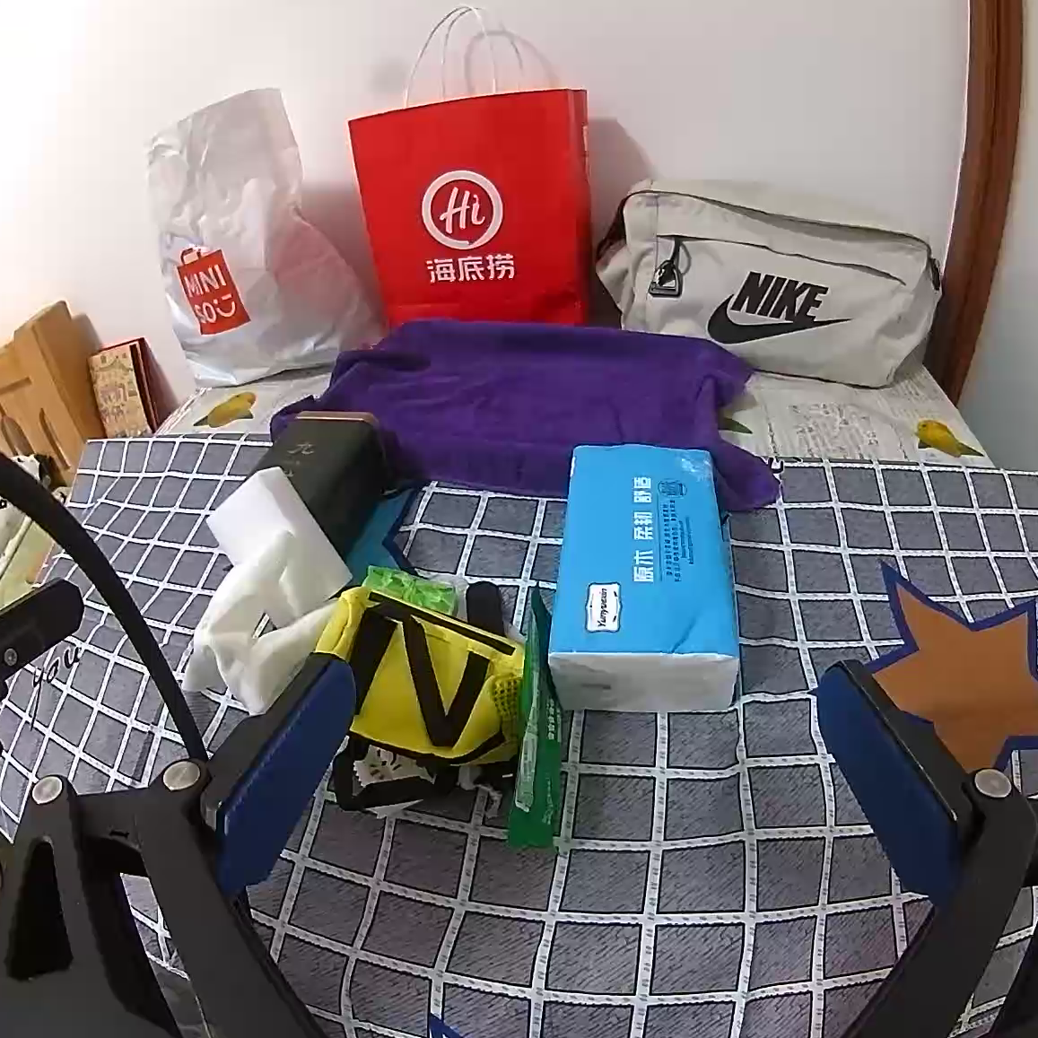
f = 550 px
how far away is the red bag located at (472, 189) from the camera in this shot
18.6 inches
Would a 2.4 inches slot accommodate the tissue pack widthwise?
no
